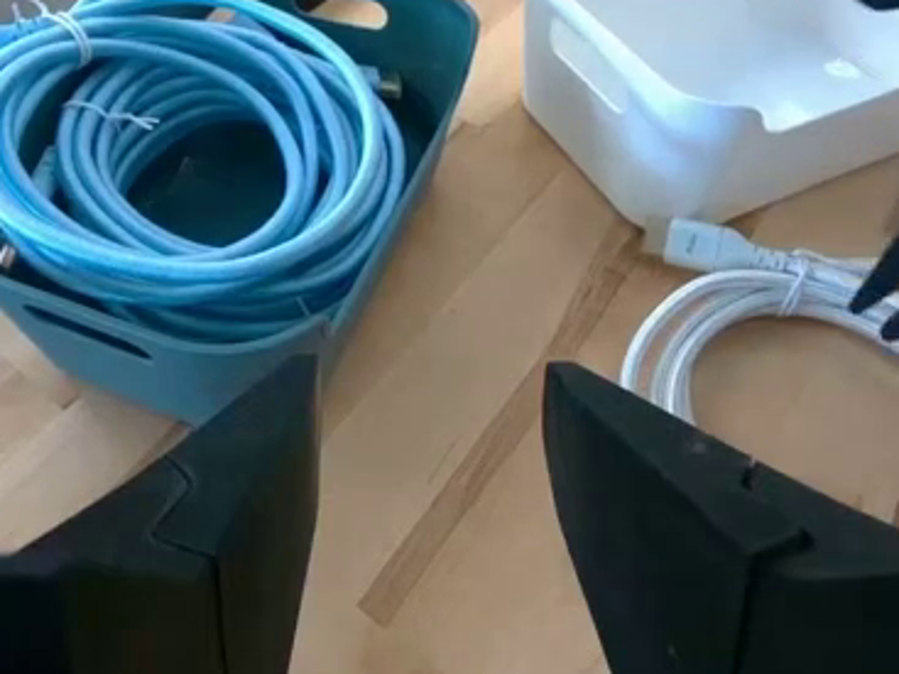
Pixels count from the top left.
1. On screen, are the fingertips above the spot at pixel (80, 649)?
Yes.
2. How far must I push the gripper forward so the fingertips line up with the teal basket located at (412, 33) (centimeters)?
Roughly 27.3 cm ahead of the tips.
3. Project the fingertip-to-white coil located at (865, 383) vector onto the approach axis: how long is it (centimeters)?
Estimated 17.1 cm.
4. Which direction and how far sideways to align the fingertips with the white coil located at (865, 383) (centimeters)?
From here, 18.4 cm to the right.
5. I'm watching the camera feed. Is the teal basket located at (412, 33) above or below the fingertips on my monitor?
The teal basket located at (412, 33) appears above the fingertips in the picture.
